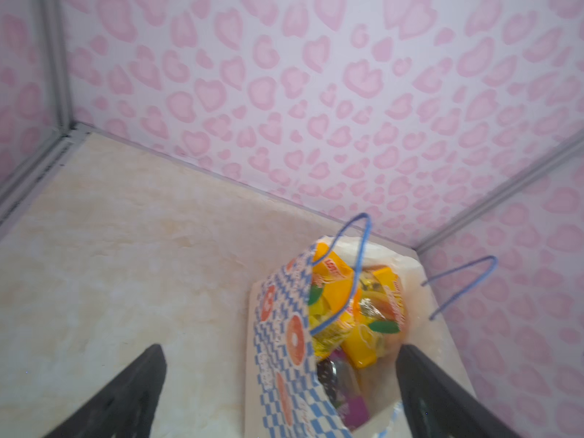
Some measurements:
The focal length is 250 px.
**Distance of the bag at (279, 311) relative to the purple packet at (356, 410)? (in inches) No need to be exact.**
7 in

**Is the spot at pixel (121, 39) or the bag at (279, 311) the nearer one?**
The bag at (279, 311)

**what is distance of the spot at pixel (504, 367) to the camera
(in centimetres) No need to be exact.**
72 cm

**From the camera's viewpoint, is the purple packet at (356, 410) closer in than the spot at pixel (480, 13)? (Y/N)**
Y

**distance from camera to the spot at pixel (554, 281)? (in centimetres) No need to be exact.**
68 cm

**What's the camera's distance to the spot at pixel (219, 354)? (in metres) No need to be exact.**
0.43 m

